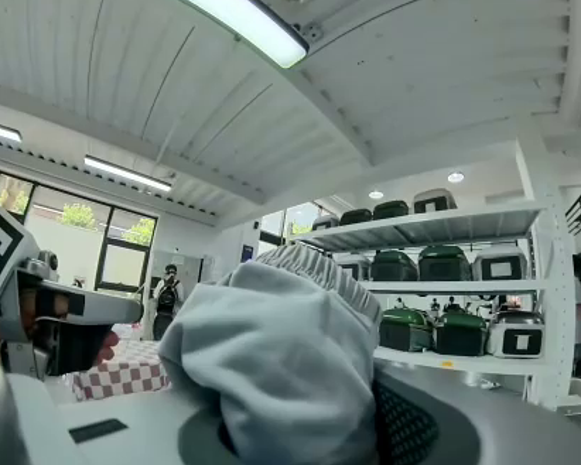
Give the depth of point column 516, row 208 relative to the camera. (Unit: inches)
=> 28.9 inches
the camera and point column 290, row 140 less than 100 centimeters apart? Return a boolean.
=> False
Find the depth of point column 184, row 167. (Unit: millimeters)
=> 2879 millimeters
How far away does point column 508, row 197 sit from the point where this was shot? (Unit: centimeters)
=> 309.0 centimeters
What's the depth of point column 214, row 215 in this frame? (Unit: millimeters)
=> 5311 millimeters
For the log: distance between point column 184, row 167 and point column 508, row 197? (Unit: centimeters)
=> 593.6 centimeters
